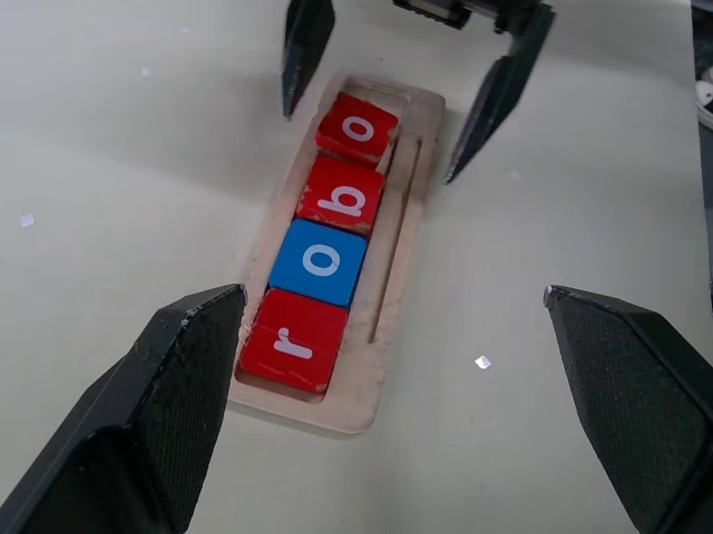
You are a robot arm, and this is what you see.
* **point <340, 200> → the wooden tray seen at <393, 279> length:** 39 mm
* **farthest of point <416, 513> and the wooden tray seen at <393, 279>:** the wooden tray seen at <393, 279>
* **estimated depth of point <452, 355>:** 165 mm
* **measured depth of point <485, 316>:** 173 mm
* **camera range to point <26, 280>:** 162 mm
* **distance point <26, 280> to point <400, 428>:** 148 mm
